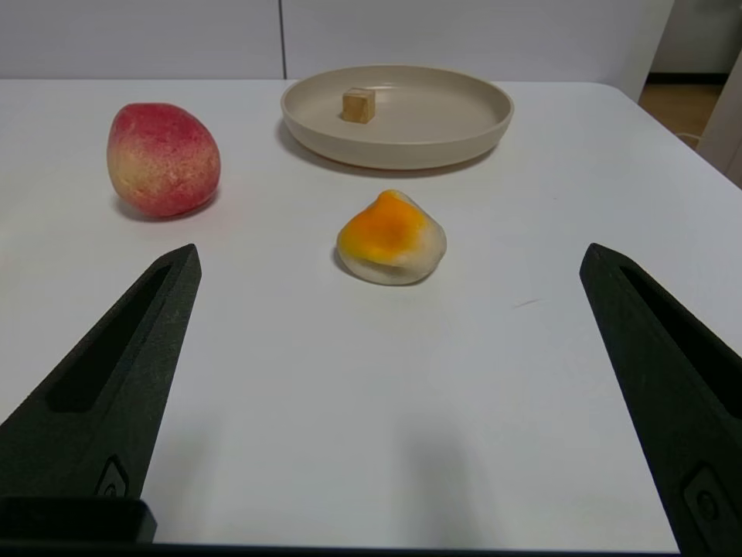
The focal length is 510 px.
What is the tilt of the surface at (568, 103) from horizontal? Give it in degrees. 0°.
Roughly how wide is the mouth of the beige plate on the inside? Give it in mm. 201 millimetres.
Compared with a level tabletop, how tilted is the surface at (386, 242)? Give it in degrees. 56°.
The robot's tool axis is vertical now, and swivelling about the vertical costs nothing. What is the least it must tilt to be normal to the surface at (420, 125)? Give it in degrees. 1°.
